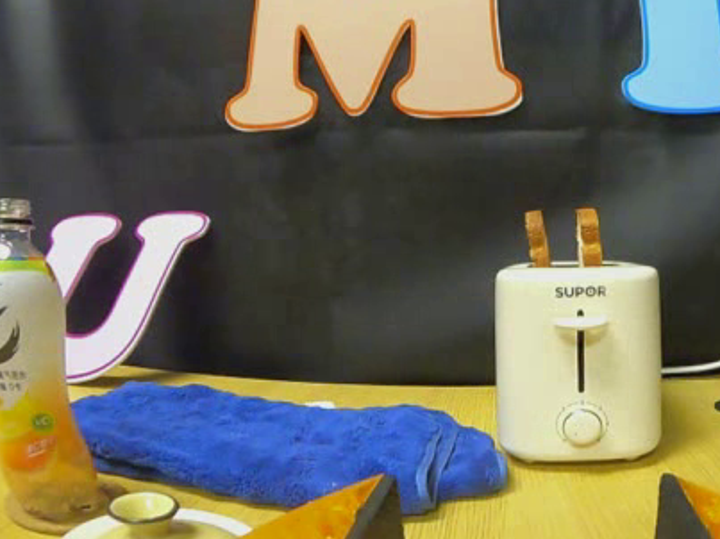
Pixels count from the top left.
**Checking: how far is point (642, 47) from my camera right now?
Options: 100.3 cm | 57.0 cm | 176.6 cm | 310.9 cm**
57.0 cm

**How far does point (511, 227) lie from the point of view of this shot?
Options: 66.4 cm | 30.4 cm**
66.4 cm

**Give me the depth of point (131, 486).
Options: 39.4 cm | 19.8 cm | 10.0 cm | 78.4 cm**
39.4 cm

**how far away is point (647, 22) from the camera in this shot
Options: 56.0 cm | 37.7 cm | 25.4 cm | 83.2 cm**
56.0 cm

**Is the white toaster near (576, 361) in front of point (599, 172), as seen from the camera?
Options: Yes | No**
Yes

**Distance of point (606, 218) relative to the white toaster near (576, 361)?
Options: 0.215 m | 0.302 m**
0.302 m

